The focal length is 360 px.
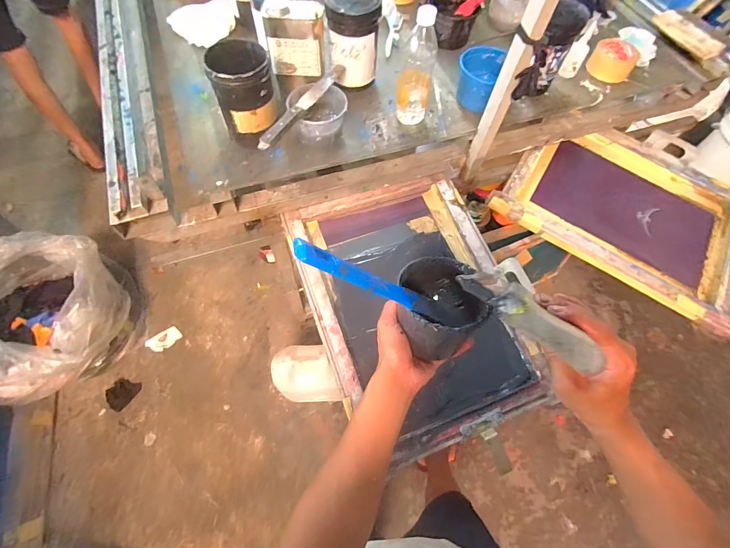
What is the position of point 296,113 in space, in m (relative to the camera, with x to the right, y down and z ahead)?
(-0.128, -0.300, 0.677)

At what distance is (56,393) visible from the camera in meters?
1.27

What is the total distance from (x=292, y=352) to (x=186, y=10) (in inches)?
37.81

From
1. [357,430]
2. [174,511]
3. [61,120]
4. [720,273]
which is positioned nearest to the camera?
[357,430]

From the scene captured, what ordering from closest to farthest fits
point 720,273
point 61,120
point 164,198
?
point 164,198 → point 720,273 → point 61,120

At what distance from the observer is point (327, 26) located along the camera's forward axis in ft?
2.45

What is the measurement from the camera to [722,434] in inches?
53.95

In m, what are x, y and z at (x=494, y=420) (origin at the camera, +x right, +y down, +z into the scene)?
(0.232, 0.261, 0.648)

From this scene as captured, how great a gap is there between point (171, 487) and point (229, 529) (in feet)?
0.77

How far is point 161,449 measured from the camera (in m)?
1.24

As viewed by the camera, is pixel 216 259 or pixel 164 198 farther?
pixel 216 259

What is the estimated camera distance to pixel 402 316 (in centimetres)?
47.4

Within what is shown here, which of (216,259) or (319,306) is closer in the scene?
(319,306)

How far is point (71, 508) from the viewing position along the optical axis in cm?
113.4

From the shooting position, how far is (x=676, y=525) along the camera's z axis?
322mm

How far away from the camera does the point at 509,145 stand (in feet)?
2.79

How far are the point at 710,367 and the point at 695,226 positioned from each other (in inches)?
38.50

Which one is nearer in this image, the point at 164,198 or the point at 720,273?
the point at 164,198

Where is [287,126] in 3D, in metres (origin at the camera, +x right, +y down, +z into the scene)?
(-0.140, -0.265, 0.654)

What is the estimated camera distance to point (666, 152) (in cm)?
91.9

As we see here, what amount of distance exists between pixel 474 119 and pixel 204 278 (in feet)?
4.14

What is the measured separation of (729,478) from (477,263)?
1445 mm

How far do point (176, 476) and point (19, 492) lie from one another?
0.43 meters
